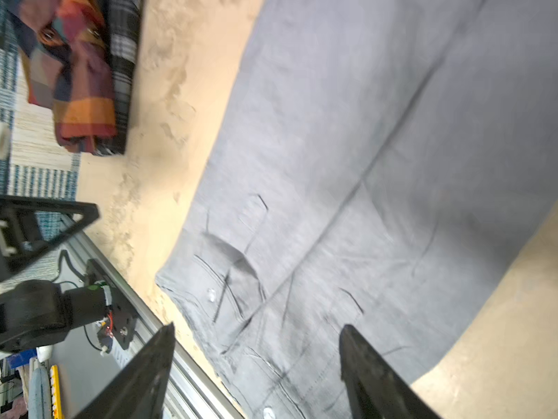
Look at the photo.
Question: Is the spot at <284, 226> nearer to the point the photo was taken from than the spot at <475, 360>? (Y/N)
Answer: N

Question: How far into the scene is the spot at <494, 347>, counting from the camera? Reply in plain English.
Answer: Estimated at 159 mm.

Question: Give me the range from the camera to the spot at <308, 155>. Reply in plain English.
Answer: I'd estimate 215 mm.

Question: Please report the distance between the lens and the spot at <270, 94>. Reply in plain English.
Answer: The depth is 235 mm.

